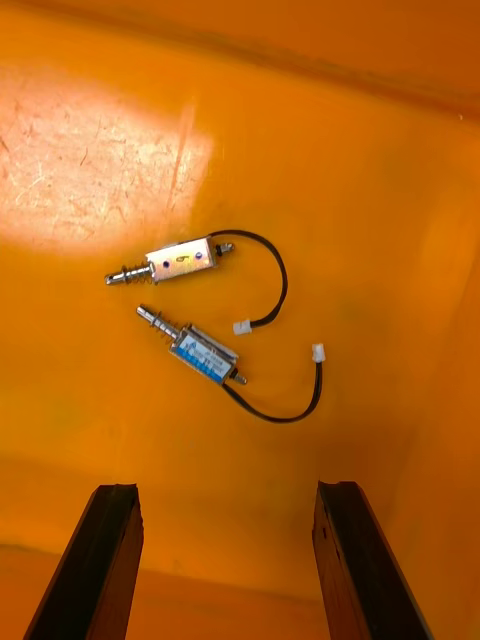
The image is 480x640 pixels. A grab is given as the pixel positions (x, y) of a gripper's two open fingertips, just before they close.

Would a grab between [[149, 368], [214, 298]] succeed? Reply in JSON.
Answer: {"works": true}

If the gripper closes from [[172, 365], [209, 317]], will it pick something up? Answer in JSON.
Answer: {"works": true}

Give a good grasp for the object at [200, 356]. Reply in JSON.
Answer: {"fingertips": [[173, 372], [216, 315]]}

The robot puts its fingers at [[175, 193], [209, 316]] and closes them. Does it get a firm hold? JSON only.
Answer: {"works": true}

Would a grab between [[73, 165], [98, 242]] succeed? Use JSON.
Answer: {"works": false, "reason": "misses"}

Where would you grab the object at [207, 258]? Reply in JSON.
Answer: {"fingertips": [[174, 220], [193, 295]]}

